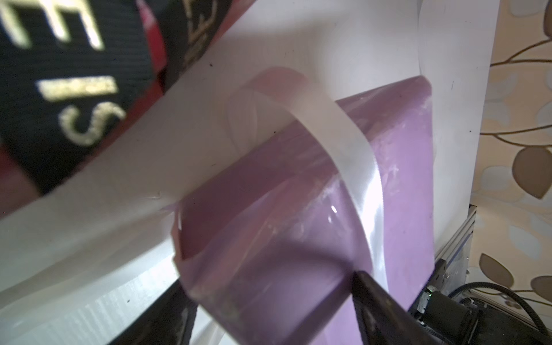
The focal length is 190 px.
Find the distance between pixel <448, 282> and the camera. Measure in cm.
47.2 centimetres.
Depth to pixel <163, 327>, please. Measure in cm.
6.8 centimetres, roughly.
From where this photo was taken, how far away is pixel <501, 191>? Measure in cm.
I'd say 46.7 centimetres.
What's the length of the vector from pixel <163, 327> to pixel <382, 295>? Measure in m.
Around 0.082 metres.
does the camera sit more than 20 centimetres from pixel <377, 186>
no
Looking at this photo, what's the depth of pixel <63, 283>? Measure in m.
That's 0.094 metres.
